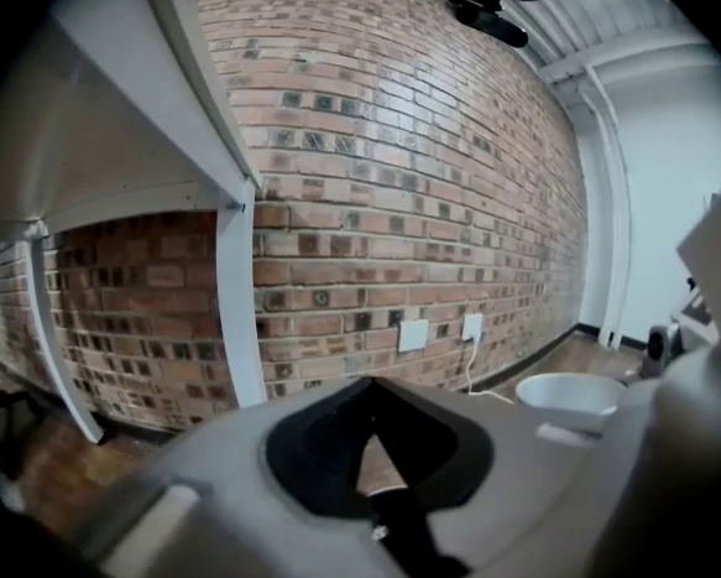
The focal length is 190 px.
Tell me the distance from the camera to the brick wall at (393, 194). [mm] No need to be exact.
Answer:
~412 mm
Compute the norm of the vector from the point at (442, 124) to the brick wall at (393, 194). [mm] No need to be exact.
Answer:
~311 mm
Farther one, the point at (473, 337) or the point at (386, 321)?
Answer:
the point at (473, 337)
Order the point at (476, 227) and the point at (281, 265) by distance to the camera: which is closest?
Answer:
the point at (281, 265)
